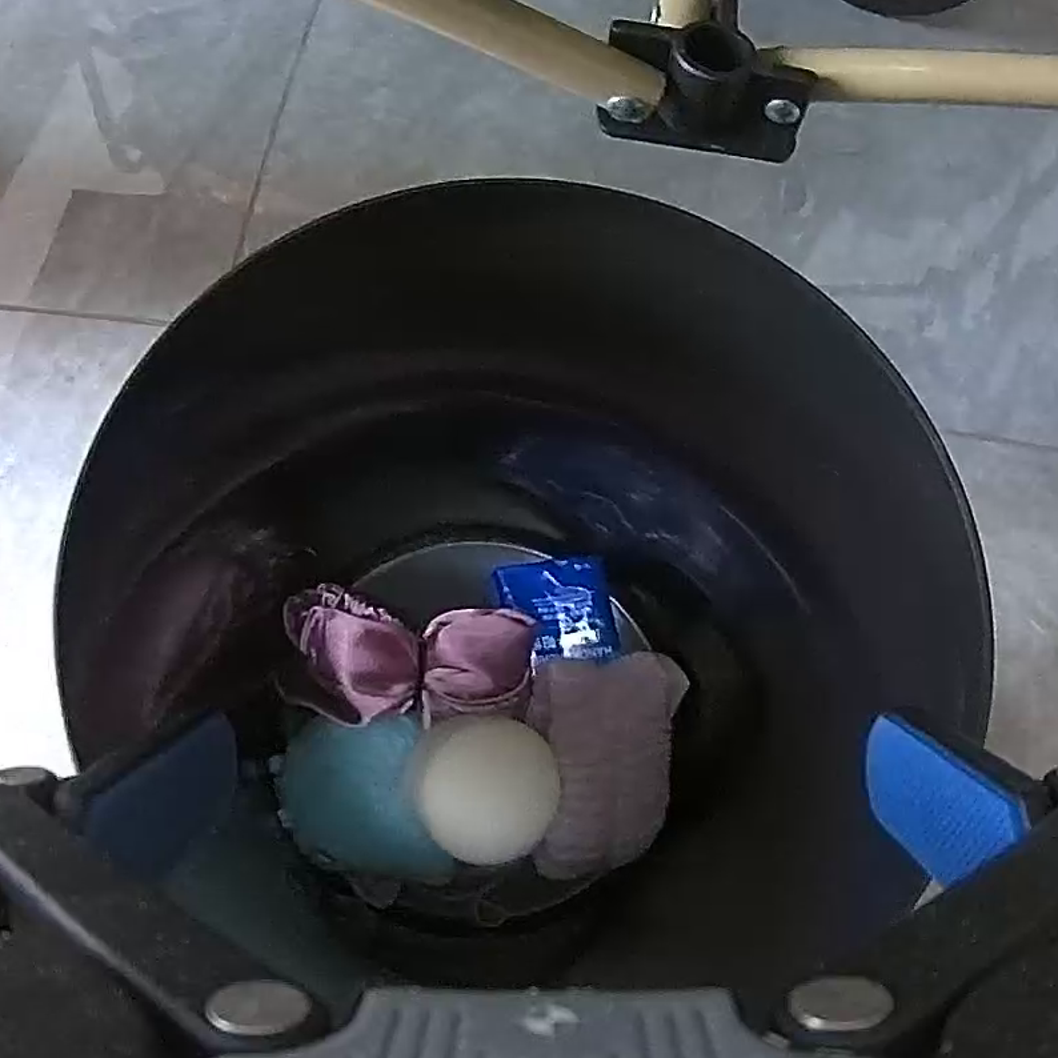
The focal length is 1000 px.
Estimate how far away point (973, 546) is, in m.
0.228
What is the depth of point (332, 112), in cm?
58.5
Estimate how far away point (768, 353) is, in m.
0.273
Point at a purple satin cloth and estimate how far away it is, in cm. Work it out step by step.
Pixel: (408, 649)
Endpoints: (296, 647), (529, 680)
Apparent size = √((529 − 296)² + (680 − 647)²) = 235 px
Real size ≈ 10.0 cm
Depth = focal length × real size ÷ apparent size = 1000 × 10.0 ÷ 235 = 42.6 cm
